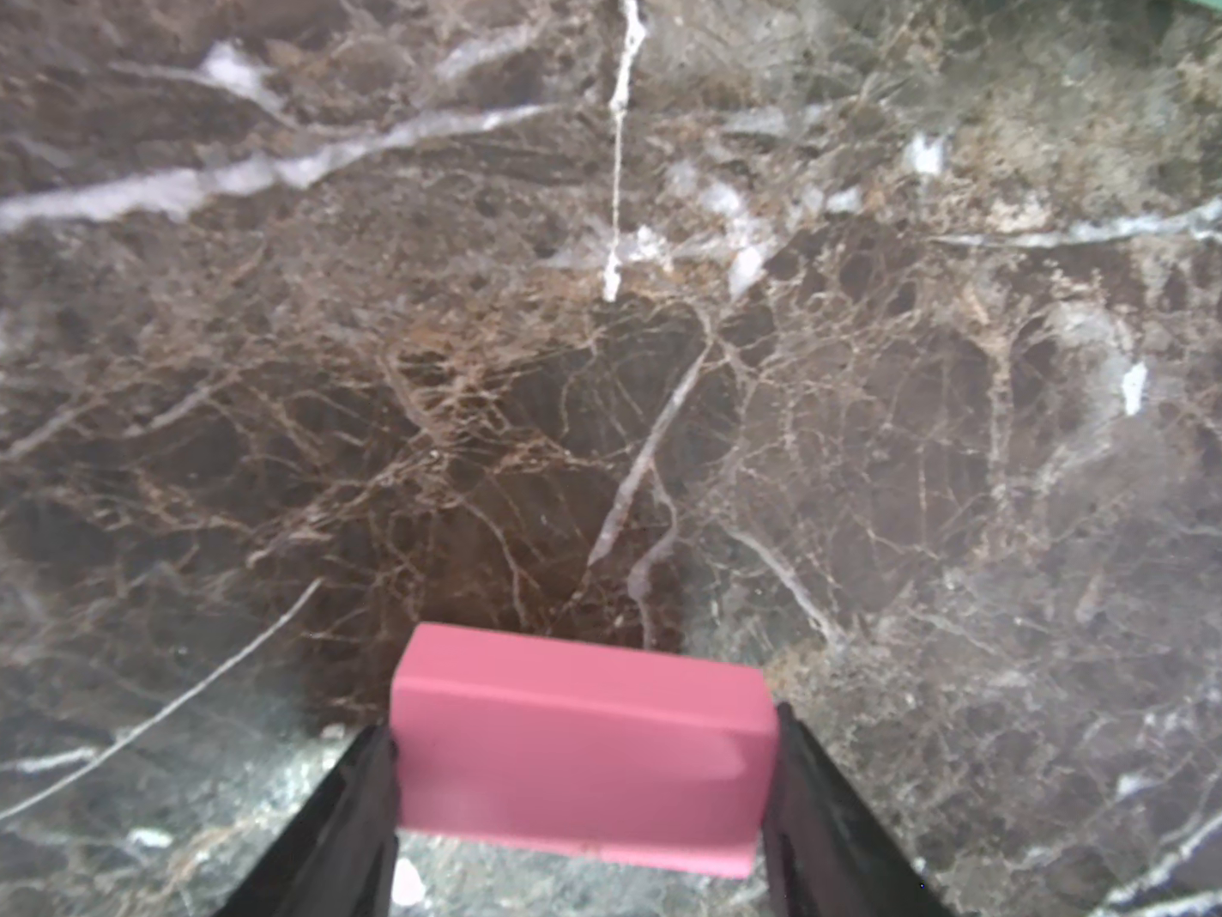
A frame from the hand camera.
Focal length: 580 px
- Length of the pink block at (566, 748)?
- 59mm
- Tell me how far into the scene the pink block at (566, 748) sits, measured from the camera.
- 87mm
